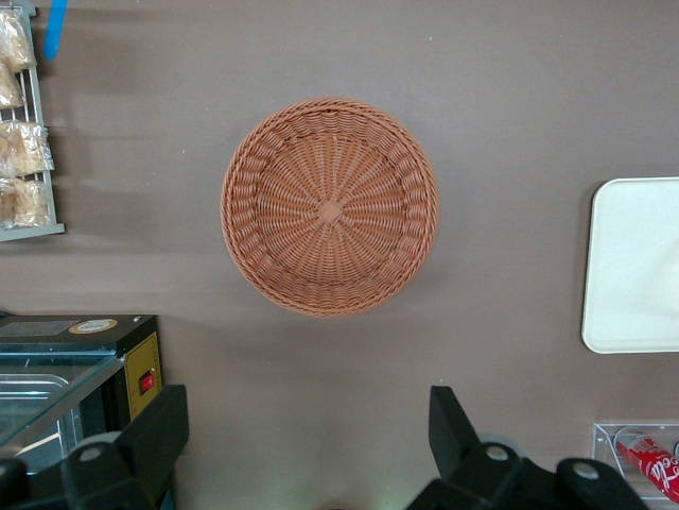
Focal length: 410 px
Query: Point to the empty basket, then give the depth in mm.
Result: (x=330, y=207), 592 millimeters
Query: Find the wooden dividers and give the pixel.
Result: not in view
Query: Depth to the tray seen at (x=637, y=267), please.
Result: ~613 millimeters
